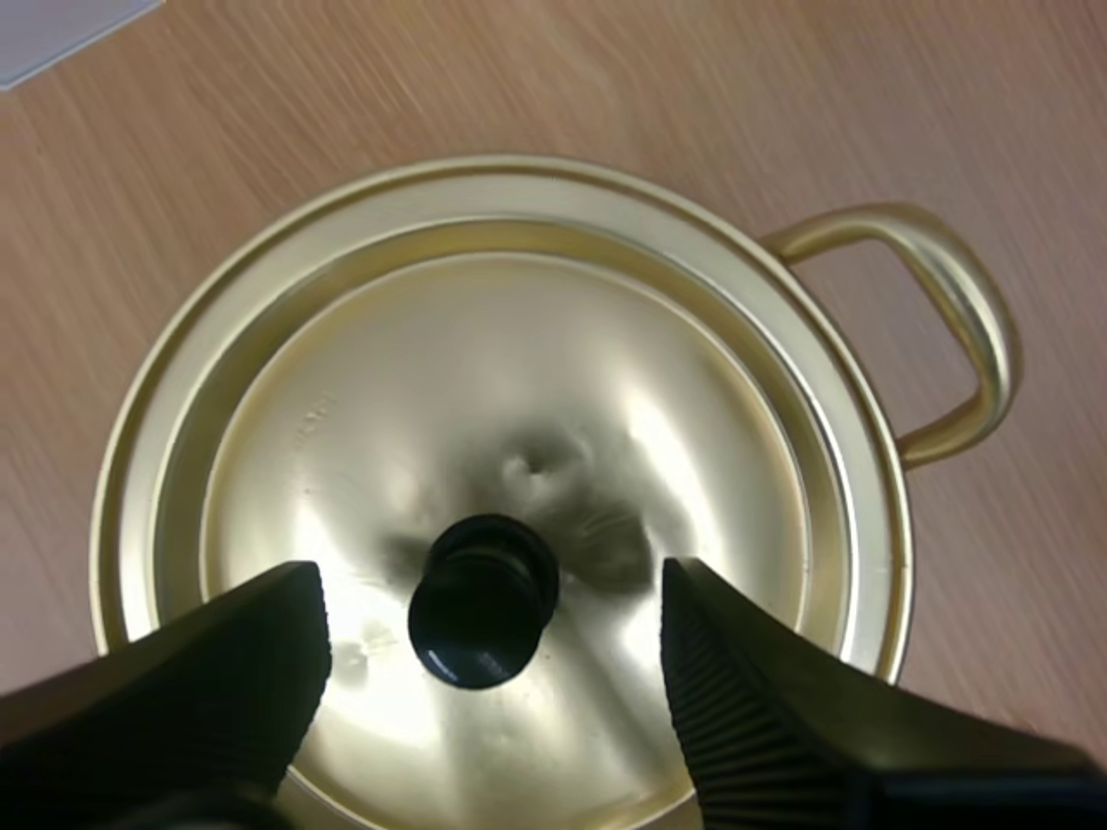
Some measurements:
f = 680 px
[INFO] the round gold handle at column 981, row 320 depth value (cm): 11.2
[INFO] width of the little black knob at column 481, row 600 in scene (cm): 2.3
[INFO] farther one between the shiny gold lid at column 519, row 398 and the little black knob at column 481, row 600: shiny gold lid
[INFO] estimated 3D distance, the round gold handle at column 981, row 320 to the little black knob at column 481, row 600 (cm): 9.7
